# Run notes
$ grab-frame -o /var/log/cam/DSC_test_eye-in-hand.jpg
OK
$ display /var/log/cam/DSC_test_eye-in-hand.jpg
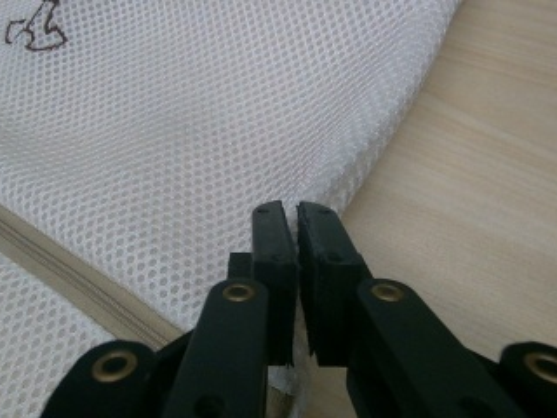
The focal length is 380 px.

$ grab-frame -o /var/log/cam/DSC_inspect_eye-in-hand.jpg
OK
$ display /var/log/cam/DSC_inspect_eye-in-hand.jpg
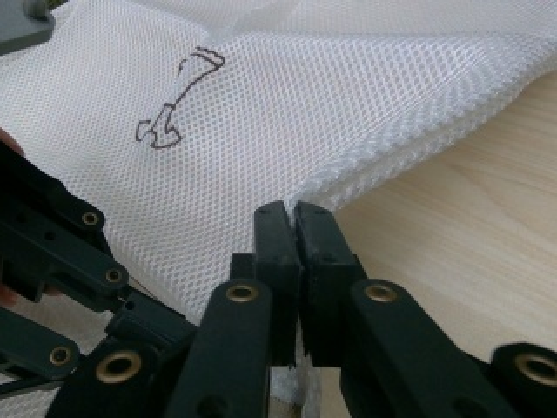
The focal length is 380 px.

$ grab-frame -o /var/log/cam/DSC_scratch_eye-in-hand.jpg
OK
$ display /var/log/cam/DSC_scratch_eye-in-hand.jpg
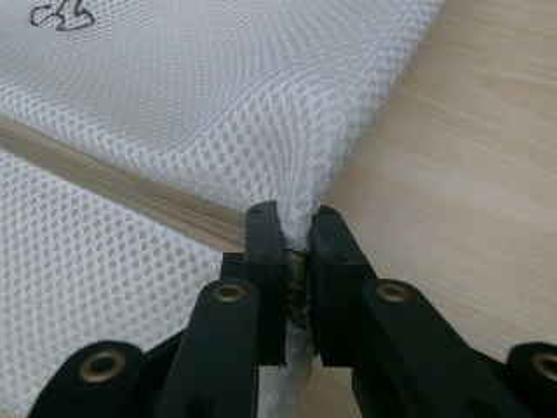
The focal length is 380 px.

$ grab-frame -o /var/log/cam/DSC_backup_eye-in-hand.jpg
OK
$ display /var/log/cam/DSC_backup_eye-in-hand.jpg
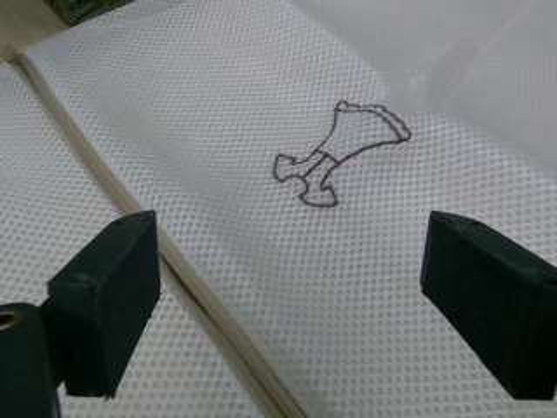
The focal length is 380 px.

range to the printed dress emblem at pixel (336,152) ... 21.5 centimetres.
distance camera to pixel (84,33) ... 25.9 centimetres.
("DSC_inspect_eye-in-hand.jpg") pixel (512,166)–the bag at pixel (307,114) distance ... 11.2 centimetres.
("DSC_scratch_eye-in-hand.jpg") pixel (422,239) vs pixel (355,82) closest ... Pixel (355,82).
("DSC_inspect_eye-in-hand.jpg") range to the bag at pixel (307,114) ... 21.3 centimetres.
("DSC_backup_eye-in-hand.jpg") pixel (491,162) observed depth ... 20.7 centimetres.
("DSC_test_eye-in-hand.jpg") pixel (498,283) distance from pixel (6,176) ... 19.8 centimetres.
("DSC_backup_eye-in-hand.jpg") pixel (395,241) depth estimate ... 19.3 centimetres.
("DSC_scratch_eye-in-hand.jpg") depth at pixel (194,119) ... 15.3 centimetres.
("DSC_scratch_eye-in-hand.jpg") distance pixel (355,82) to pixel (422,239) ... 6.9 centimetres.
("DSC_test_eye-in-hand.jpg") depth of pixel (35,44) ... 18.9 centimetres.
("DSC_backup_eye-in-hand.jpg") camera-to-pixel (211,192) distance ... 20.3 centimetres.
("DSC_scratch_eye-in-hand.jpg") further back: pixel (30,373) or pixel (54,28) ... Pixel (54,28).
